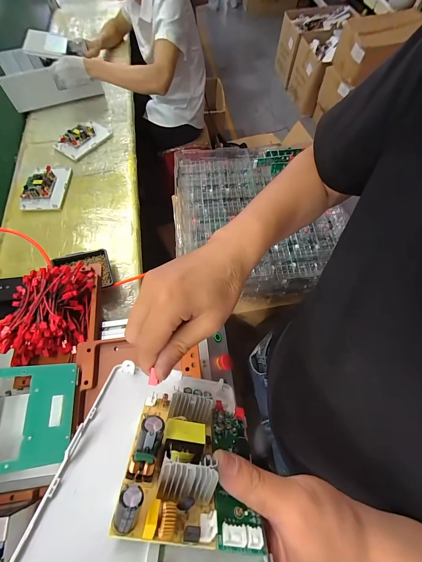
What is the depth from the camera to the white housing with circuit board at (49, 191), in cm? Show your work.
Edges: (23, 188), (68, 188)
True size across the view ≈ 14.4 cm
Apparent size = 68 − 23 = 45 px
Focal length ≈ 250 px
Depth = focal length × true size ÷ apparent size = 250 × 14.4 ÷ 45 = 80.0 cm
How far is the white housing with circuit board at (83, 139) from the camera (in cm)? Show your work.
Edges: (62, 154), (101, 125)
True size across the view ≈ 17.8 cm
Apparent size = √((101 − 62)² + (154 − 125)²) = 49 px
Depth = focal length × true size ÷ apparent size = 250 × 17.8 ÷ 49 = 90.8 cm
